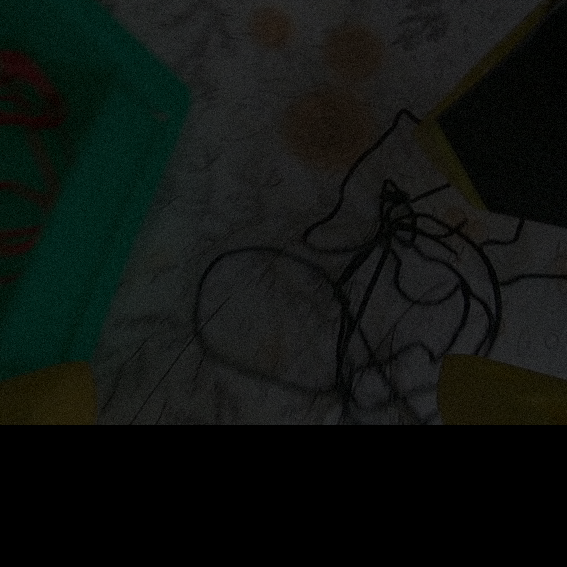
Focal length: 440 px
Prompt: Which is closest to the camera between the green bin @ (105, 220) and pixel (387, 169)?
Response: The green bin @ (105, 220)

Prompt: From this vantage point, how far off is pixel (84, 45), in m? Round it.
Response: 0.13 m

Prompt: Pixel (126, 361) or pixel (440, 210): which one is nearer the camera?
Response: Pixel (126, 361)

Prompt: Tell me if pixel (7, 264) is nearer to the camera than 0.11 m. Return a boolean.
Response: False

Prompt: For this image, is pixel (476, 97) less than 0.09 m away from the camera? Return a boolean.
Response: False

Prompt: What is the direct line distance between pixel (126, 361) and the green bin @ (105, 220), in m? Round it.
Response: 0.05 m

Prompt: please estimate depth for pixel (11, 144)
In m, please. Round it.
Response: 0.16 m

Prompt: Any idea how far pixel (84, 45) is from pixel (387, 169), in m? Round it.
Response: 0.12 m

